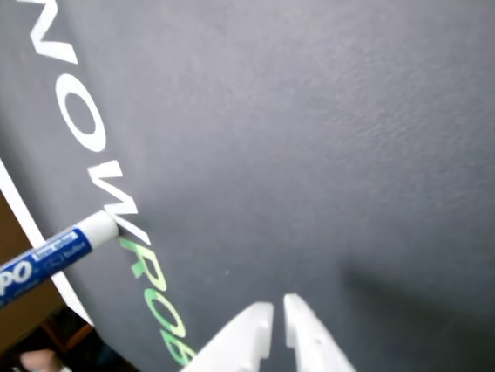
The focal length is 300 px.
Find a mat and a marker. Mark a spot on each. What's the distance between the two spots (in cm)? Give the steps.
Mat: at (337, 109), depth ≈ 7.2 cm
Marker: at (49, 260), depth ≈ 15.4 cm
Offset across the image ≈ 14.1 cm
Depth offset = 15.4 − 7.2 = 8.2 cm
Total distance = √(offset across the image² + depth offset²) = √(14.1² + 8.2²) = 16.3 cm
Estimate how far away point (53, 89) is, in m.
0.152
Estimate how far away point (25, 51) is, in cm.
15.3
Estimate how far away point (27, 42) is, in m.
0.147
